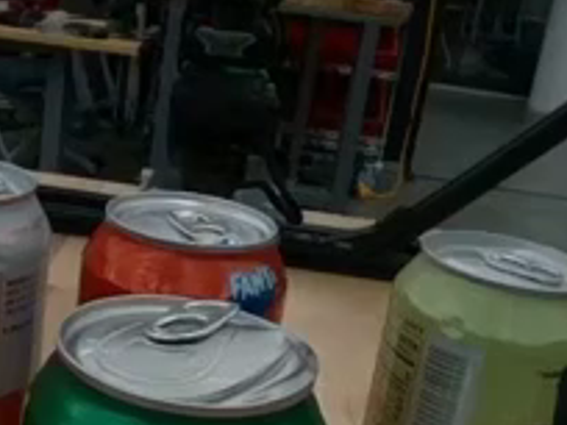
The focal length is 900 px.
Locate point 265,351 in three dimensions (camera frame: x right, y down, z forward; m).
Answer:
(-0.004, 0.029, 0.190)

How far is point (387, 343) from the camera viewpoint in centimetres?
30.0

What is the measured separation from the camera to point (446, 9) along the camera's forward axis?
13.408ft

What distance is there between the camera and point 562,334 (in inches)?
11.25

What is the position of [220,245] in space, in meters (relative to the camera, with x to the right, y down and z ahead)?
(-0.019, 0.010, 0.268)

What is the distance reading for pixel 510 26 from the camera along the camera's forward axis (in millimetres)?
4553

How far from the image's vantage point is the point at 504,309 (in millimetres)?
283

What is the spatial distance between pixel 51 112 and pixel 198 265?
2746 mm

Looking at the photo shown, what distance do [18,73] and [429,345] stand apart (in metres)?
3.13

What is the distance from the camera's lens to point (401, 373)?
0.30 m

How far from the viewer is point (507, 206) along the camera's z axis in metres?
3.28

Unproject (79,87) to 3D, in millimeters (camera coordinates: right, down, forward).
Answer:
(-684, -414, 2957)

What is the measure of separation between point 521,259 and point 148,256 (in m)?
0.13

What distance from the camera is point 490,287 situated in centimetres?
28.5

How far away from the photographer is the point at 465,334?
28.0 centimetres
